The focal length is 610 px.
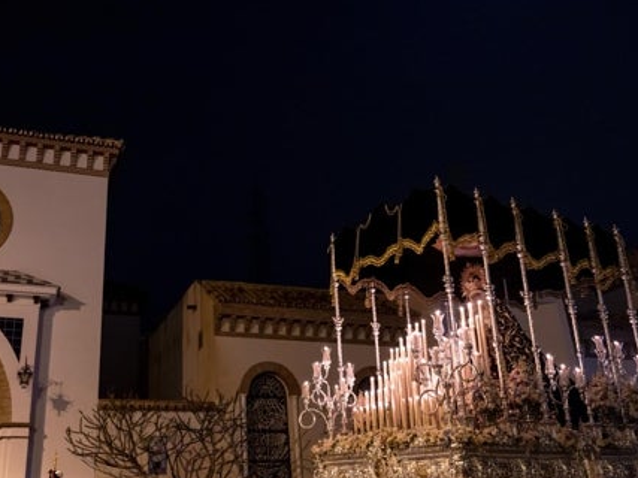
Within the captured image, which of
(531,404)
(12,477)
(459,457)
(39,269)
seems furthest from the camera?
(39,269)

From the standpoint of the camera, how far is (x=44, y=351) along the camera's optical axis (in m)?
13.4

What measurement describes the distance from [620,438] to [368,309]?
1001cm

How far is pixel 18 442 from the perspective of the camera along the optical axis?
1225 centimetres

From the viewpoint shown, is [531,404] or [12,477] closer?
[531,404]

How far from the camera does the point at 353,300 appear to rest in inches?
755

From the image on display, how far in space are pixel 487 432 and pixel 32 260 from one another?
35.9 ft

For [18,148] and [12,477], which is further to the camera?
[18,148]

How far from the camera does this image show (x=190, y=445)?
1408cm

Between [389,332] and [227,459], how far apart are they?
23.8 ft

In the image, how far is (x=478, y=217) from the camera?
10.2m

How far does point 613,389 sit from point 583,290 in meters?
4.09

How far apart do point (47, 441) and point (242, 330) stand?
622cm

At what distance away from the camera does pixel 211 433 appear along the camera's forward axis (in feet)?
47.0

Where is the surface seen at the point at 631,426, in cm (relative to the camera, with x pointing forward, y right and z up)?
(1005, 491, -297)

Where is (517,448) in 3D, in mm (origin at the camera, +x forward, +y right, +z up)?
(8683, 2742, -2922)

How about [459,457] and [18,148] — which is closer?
[459,457]

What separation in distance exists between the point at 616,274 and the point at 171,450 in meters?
10.0

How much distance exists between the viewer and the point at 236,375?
55.0 ft

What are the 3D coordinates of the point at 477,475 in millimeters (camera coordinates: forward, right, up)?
(8146, 2064, -3113)

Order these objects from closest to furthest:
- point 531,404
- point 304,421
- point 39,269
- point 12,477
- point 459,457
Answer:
point 459,457
point 531,404
point 12,477
point 39,269
point 304,421

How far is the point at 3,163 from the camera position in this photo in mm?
14695

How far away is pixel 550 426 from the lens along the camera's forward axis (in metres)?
9.18
